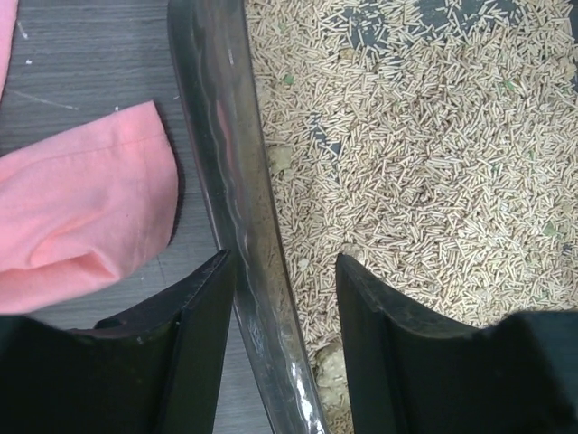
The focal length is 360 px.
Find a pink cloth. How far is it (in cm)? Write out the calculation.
Pixel: (88, 193)
Endpoints: (52, 138), (105, 286)
Size in pixels = √((105 - 52)² + (286 - 138)²) = 157 px
True size ≈ 9.1 cm
Depth = focal length · true size / size in pixels = 360 · 9.1 / 157 = 20.9 cm
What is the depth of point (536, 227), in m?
0.229
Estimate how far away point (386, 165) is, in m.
0.218
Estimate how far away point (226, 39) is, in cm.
12.1
